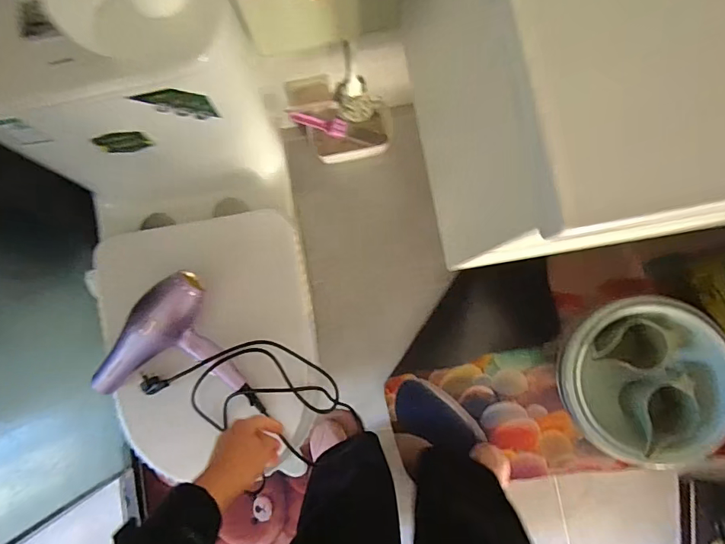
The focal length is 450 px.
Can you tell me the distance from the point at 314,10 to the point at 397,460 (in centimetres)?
97.6

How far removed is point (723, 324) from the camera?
103.7 centimetres

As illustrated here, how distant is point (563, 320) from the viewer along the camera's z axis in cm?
119.0

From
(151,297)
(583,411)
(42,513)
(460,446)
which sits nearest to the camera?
(151,297)

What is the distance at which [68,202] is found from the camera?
0.951m

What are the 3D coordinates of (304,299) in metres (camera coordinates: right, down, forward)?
(-0.103, 0.048, 0.765)

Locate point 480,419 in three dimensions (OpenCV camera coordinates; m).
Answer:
(0.292, 0.370, 1.159)

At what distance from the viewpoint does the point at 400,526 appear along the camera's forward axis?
895 millimetres

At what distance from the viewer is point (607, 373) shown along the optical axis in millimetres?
1033

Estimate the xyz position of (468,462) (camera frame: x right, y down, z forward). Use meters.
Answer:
(0.250, 0.456, 1.104)

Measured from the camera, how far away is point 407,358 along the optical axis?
117.9 centimetres

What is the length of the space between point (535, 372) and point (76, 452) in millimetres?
1100

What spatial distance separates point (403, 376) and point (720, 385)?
2.254 ft

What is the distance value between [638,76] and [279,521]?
4.317ft

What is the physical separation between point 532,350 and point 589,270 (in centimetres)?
29.4

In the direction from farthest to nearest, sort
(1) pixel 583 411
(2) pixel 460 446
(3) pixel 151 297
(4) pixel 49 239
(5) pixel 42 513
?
1. (2) pixel 460 446
2. (1) pixel 583 411
3. (4) pixel 49 239
4. (5) pixel 42 513
5. (3) pixel 151 297

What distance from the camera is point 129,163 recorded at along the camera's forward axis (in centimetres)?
71.7

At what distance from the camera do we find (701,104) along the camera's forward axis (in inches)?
38.23

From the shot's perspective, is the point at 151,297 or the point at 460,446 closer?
the point at 151,297

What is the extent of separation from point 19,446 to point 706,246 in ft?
4.951

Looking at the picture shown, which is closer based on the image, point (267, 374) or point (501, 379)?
point (267, 374)

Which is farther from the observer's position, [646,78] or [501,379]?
[501,379]

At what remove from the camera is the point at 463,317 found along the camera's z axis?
1.175 meters
